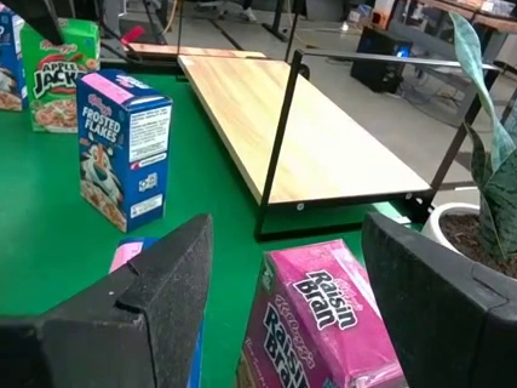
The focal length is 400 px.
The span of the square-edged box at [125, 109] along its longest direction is 133 millimetres.
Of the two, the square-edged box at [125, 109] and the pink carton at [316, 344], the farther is the square-edged box.
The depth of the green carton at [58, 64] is 429 millimetres.
